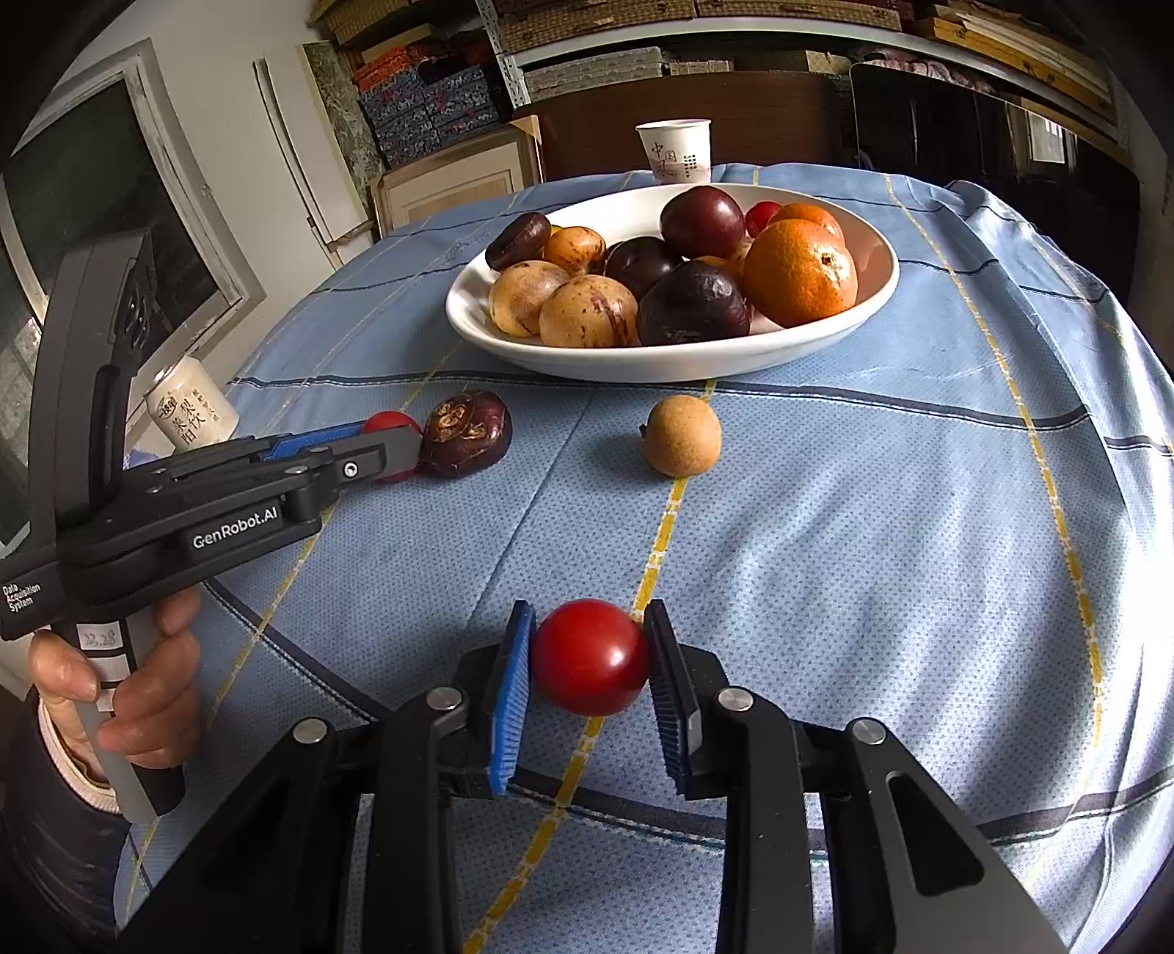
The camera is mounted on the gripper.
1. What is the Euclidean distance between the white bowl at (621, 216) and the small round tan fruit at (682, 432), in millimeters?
253
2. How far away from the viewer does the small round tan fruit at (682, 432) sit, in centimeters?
14.3
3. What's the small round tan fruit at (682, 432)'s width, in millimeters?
27
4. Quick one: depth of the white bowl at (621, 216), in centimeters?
30.1
